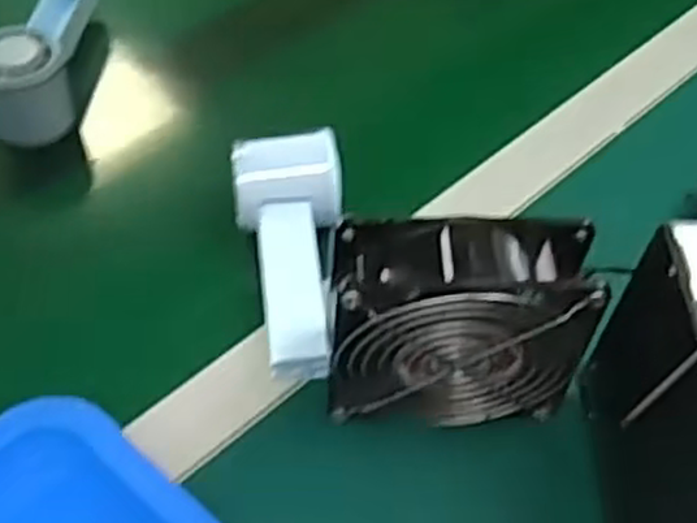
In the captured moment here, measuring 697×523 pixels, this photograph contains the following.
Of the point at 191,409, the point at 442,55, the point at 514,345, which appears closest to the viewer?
the point at 514,345

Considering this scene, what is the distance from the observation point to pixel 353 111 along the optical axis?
35.64 inches

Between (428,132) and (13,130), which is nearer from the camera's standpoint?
(13,130)

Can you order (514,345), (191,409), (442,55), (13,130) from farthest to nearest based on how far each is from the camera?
1. (442,55)
2. (13,130)
3. (191,409)
4. (514,345)

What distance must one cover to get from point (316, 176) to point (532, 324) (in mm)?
168

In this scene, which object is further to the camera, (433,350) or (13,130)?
(13,130)

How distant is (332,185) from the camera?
0.524 metres

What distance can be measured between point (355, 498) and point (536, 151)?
258mm

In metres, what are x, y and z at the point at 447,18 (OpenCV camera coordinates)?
(0.091, -0.222, 0.838)

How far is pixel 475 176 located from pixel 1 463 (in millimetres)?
330

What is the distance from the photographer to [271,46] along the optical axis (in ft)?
2.862

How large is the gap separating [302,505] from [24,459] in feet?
0.475

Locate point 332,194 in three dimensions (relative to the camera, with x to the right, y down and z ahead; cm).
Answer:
(-0.9, -3.8, 52.4)

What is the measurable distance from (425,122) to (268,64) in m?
0.164

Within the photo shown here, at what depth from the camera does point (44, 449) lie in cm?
43.3

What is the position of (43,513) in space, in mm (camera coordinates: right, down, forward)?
(-144, 118, 434)

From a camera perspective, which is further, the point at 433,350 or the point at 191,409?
the point at 191,409

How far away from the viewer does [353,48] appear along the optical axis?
2.866ft

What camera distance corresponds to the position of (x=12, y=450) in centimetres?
42.7

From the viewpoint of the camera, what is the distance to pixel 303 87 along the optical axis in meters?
0.895

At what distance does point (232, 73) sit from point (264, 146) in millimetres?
388

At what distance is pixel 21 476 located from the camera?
0.429 metres

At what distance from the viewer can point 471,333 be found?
1.374 ft
